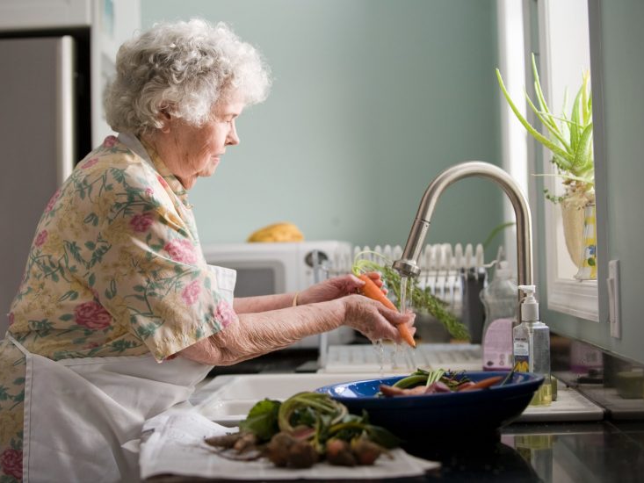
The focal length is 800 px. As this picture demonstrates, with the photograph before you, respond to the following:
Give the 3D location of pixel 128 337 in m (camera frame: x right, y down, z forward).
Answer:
(-0.29, 0.14, 1.19)

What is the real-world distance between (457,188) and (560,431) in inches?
81.4

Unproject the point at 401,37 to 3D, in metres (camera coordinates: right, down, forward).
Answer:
(0.32, -0.82, 3.19)

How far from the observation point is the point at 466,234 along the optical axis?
3.12m

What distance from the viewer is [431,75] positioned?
3178 millimetres

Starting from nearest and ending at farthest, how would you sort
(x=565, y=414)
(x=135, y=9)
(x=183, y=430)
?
(x=183, y=430), (x=565, y=414), (x=135, y=9)

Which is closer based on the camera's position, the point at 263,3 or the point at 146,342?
the point at 146,342

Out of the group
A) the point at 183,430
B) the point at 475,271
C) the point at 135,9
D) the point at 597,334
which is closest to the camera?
the point at 183,430

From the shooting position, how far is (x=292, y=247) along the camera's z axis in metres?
2.58

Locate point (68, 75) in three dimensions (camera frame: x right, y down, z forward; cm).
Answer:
(-76, -50, 238)

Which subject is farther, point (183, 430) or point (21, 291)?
point (21, 291)

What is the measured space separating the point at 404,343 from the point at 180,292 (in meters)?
0.48

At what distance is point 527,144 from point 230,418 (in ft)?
3.73

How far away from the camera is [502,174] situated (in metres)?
1.26

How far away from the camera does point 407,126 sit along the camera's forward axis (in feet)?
10.5

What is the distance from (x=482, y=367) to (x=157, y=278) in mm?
957

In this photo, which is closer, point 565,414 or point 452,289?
point 565,414

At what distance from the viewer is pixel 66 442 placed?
1179 mm

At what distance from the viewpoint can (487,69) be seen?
313 centimetres

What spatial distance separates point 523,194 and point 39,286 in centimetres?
76

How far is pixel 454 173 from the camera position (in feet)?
3.97

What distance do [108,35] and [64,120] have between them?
0.33 meters

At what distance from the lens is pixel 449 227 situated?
3.13 metres
